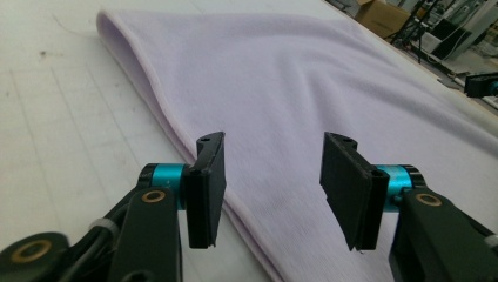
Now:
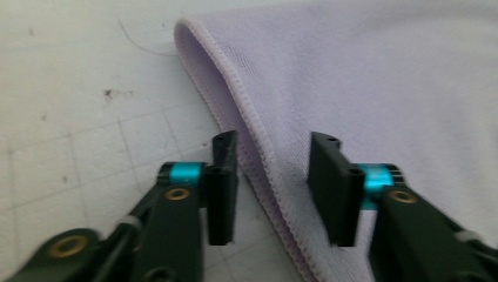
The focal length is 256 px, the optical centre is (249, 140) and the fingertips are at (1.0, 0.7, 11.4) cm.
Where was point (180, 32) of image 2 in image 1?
[101, 21]
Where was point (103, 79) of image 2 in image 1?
[40, 45]
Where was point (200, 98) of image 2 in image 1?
[118, 67]
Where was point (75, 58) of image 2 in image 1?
[15, 31]
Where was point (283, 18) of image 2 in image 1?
[177, 21]
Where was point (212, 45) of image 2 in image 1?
[128, 33]
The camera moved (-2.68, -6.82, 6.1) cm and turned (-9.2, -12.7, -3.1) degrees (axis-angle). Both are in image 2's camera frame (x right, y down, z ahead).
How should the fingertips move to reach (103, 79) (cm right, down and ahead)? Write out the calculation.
In image 1: (40, 45)
Lens distortion: small
Corrected for the turn = (40, 45) rotated by (9.2, 12.7, 3.1) degrees = (116, 3)
Disparity in y = 3 - 79 = -76 px
Pixels from centre = 3 - 140 = -137 px
Depth = (focal length * move down - pixels from centre * move ahead) / disparity = (256 * (-6.82) - (-137) * 6.1) / (-76) = (-1745.92 - (-835.7)) / (-76) = -910.22 / (-76) = 12.0 cm
Right of the camera = (x - centre x) * depth / focal length = (103 - 249) * 12.0 / 256 = -6.8 cm
Down from the camera = (y - centre y) * depth / focal length = (79 - 140) * 12.0 / 256 = -2.9 cm
From the fingertips = (right, down, depth) - fingertips = (-6.8, -2.9, 12.0) - (1.0, 0.7, 11.4) = (-7.8, -3.6, 0.6) cm
Between the fingers? no
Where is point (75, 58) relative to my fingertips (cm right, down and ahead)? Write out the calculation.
In image 1: (15, 31)
Lens distortion: small
Corrected for the turn = (15, 31) rotated by (9.2, 12.7, 3.1) degrees = (96, -10)
Disparity in y = -10 - 58 = -68 px
Pixels from centre = -10 - 140 = -150 px
Depth = (focal length * move down - pixels from centre * move ahead) / disparity = (256 * (-6.82) - (-150) * 6.1) / (-68) = (-1745.92 - (-915)) / (-68) = -830.92 / (-68) = 12.2 cm
Right of the camera = (x - centre x) * depth / focal length = (75 - 249) * 12.2 / 256 = -8.3 cm
Down from the camera = (y - centre y) * depth / focal length = (58 - 140) * 12.2 / 256 = -3.9 cm
From the fingertips = (right, down, depth) - fingertips = (-8.3, -3.9, 12.2) - (1.0, 0.7, 11.4) = (-9.3, -4.6, 0.8) cm
Between the fingers? no
